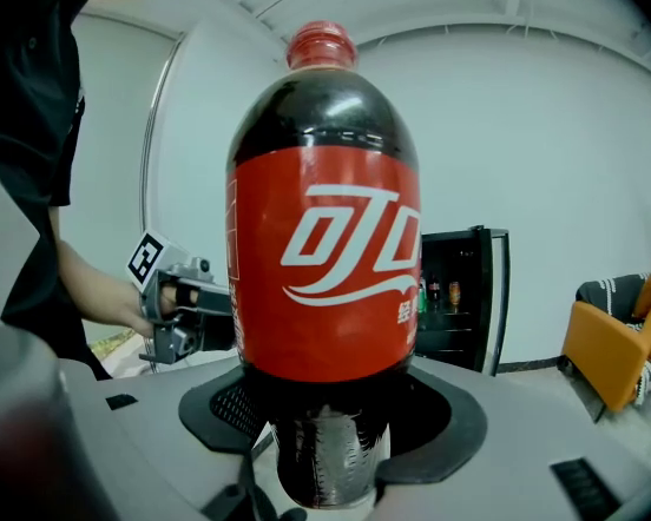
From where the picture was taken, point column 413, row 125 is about 37.9 inches away.
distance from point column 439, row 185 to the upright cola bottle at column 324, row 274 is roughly 48.9 inches
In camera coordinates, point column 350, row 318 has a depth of 2.1 inches.
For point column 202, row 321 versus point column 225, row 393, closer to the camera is point column 225, row 393.
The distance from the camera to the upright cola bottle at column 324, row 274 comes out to 2.0 inches.
